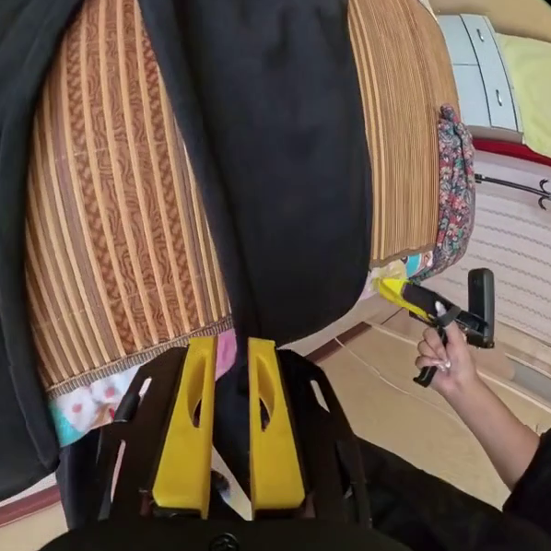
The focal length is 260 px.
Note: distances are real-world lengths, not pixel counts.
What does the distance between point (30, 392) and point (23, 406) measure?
15 millimetres

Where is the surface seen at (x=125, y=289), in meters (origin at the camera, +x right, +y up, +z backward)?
(-0.104, -0.006, -0.164)

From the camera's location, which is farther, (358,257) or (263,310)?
(358,257)

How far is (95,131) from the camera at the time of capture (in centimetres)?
13.6

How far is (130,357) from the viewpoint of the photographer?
169 millimetres

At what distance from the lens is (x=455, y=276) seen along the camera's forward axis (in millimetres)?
2225

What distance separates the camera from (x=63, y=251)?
0.434 ft

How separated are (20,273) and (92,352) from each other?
0.250 feet

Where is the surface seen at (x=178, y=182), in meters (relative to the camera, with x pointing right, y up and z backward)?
(-0.068, 0.071, -0.180)

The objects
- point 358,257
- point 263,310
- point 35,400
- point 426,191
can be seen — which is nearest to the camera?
point 35,400

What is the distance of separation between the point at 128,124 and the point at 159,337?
16.0cm

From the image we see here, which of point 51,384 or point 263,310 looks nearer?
point 51,384

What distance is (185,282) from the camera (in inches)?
7.63

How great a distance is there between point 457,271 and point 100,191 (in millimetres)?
2753

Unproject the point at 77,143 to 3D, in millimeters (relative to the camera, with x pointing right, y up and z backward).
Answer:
(-120, 96, -129)

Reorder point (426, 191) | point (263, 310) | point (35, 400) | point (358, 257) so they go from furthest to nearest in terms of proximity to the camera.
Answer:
1. point (426, 191)
2. point (358, 257)
3. point (263, 310)
4. point (35, 400)

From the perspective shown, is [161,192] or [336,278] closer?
[161,192]

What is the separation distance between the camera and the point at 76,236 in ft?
0.451

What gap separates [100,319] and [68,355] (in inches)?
1.41

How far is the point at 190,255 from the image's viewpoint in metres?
0.194

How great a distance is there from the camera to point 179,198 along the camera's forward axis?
182mm

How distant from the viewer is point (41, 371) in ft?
0.401

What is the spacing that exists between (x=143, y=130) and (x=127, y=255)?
0.297 feet
